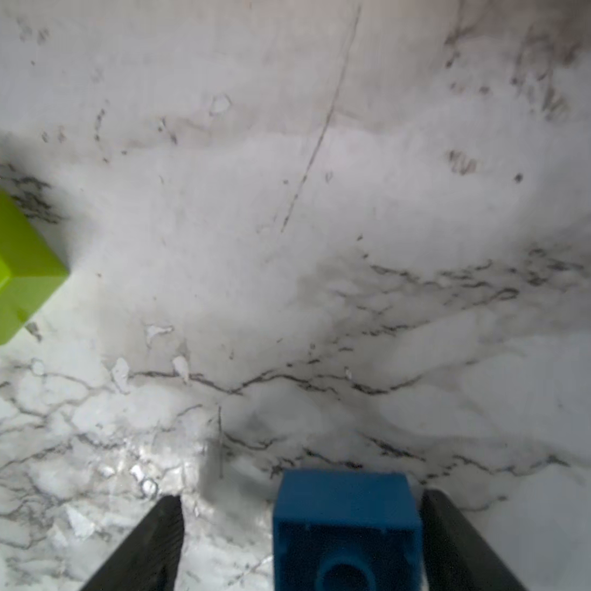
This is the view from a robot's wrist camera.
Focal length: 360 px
For alignment with the blue brick at (345, 554), what lateral step should the arm take? Tell me briefly.
Estimate: 0.4 inches to the right.
